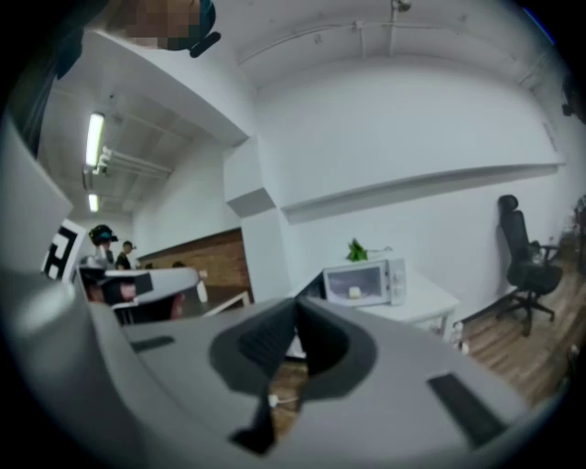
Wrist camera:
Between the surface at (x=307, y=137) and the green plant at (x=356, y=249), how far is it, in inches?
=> 39.0 in
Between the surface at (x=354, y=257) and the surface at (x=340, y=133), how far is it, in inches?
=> 38.3 in
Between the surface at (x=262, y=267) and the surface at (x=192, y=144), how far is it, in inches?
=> 94.3 in
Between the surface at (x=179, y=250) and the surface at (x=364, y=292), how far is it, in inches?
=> 109.7 in
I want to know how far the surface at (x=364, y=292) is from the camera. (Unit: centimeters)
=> 66.4 cm
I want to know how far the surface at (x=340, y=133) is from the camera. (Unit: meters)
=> 0.950 m
